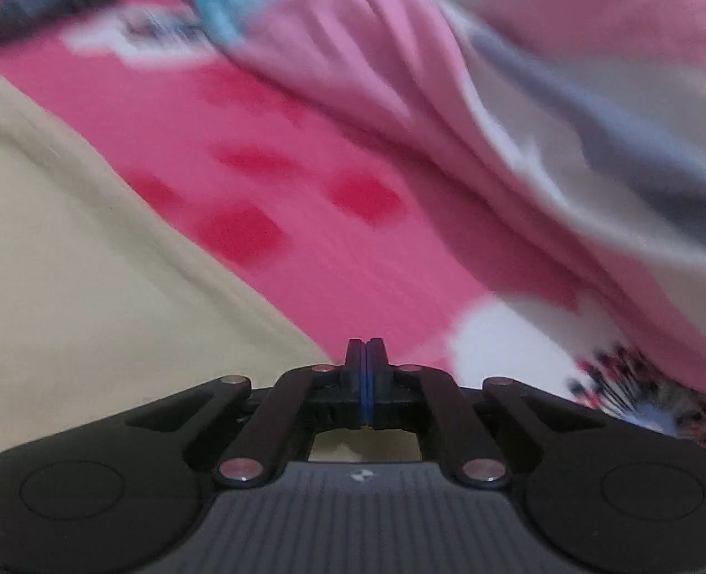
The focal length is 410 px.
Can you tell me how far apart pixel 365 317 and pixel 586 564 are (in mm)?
170

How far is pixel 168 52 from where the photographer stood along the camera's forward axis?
37.8cm

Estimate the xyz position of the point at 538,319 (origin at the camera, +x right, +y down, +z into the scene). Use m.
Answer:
(0.108, 0.020, 0.225)

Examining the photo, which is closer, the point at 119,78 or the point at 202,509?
the point at 202,509

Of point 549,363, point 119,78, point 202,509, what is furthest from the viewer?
point 119,78

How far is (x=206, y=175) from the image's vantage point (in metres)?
0.250

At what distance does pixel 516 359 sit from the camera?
204 millimetres

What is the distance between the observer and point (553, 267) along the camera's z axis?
0.827ft

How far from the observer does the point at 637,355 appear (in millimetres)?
216

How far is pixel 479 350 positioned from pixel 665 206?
0.120 m

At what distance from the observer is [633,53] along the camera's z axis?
152 mm

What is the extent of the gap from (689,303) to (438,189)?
0.606 ft

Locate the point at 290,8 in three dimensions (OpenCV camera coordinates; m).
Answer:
(-0.061, -0.264, 0.327)

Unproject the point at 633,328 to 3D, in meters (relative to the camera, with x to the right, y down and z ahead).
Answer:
(0.180, 0.030, 0.221)

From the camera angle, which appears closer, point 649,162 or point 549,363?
point 649,162

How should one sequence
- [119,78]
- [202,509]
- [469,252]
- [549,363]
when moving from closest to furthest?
[202,509] < [549,363] < [469,252] < [119,78]

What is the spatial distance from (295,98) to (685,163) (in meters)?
0.313

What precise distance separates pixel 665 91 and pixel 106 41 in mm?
561

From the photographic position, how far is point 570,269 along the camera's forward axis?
24.7 cm

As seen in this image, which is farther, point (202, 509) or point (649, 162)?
point (649, 162)

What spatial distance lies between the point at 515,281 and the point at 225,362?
178mm

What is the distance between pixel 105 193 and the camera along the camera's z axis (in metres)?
0.186

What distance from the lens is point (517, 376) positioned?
197 millimetres
